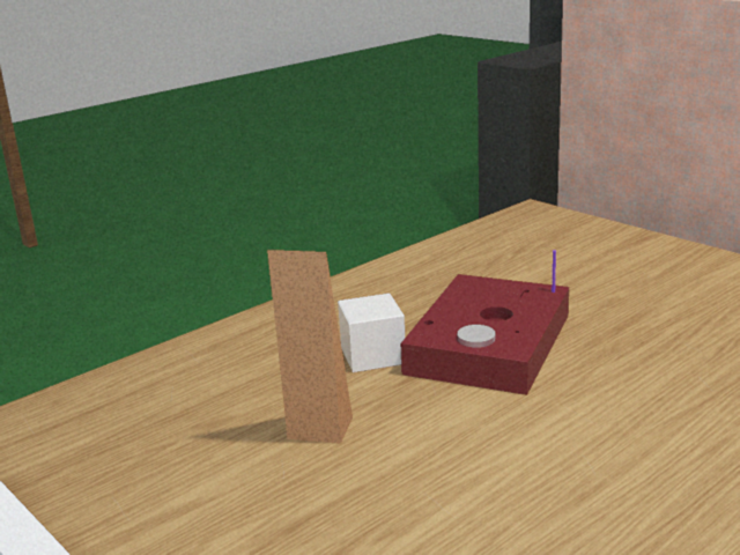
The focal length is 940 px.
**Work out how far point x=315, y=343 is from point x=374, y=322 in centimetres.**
16

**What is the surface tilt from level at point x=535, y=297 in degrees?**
0

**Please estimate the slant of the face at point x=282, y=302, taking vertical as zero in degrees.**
0

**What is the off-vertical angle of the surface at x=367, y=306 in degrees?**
90

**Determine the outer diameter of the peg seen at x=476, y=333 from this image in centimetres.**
4

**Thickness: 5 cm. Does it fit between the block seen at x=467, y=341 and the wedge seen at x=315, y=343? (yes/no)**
Yes

